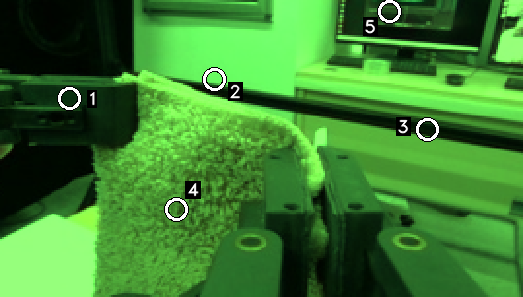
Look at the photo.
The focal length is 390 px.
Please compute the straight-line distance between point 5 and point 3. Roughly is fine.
About 0.8 meters.
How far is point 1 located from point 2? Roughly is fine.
Approximately 1.5 meters.
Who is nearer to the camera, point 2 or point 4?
Point 4 is nearer.
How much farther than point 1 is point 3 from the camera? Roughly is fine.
Roughly 0.9 meters farther from the camera.
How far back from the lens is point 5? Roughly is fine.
I'd estimate 1.6 meters.
